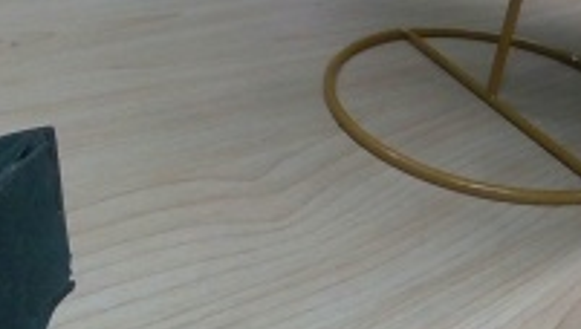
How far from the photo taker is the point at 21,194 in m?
0.081

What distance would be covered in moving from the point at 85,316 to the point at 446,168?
0.489 ft

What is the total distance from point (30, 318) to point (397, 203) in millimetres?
171

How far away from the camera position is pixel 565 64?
0.347m

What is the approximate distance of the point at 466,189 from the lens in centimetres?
24.5

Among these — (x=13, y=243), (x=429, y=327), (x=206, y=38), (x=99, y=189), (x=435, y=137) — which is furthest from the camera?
(x=206, y=38)

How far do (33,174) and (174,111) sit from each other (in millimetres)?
201

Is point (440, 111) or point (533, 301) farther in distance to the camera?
point (440, 111)

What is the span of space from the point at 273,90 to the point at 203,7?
0.110m

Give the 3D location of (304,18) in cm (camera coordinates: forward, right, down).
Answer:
(37.8, 0.9, -8.9)

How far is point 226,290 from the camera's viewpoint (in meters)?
0.198

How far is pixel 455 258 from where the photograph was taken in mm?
216

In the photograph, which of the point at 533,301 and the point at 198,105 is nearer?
the point at 533,301

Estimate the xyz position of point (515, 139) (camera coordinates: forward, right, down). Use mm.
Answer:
(279, 101, -11)

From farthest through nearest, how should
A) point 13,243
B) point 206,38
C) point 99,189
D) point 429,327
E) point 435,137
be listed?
1. point 206,38
2. point 435,137
3. point 99,189
4. point 429,327
5. point 13,243

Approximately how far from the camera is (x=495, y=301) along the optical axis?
0.200 meters

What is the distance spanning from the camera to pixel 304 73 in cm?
32.0

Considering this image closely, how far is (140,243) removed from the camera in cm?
21.3

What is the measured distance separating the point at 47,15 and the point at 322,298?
0.255m

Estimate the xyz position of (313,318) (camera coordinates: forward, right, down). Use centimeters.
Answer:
(19.0, 0.7, 4.6)

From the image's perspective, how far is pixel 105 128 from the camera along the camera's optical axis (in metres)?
0.267

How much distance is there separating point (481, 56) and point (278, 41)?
11.4 cm

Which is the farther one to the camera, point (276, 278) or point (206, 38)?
point (206, 38)
